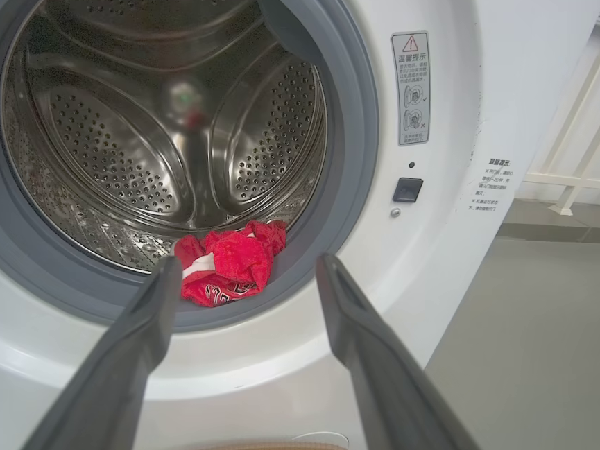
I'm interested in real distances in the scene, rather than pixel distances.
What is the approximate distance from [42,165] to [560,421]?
1098 millimetres

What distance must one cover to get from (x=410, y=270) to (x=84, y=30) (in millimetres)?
575

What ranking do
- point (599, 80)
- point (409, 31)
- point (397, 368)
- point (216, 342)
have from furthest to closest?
point (599, 80) → point (216, 342) → point (409, 31) → point (397, 368)

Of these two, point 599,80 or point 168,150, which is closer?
point 168,150

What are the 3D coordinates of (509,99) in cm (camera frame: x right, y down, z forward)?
(15.6, -9.4, 27.6)

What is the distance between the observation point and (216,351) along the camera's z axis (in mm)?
353

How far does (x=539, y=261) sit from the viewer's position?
138.0 centimetres

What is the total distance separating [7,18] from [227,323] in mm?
308

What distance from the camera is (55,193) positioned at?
0.510 m

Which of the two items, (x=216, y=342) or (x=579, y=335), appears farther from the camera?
(x=579, y=335)

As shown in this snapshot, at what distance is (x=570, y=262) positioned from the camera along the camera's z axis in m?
1.413

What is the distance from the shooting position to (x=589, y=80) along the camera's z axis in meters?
1.405

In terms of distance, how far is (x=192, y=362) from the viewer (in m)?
0.351

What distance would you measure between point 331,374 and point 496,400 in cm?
54.6

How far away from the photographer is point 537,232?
1.545m

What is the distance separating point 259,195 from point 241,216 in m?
0.056

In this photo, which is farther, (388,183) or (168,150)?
(168,150)

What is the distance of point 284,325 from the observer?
1.176 feet

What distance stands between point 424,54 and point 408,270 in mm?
189

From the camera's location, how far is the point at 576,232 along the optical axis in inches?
62.50

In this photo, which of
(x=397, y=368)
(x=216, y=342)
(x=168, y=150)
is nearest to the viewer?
(x=397, y=368)

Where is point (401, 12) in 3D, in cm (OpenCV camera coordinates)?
(6.9, -14.5, 24.3)

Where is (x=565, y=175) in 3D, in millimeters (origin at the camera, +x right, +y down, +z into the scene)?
(1164, -219, 1637)
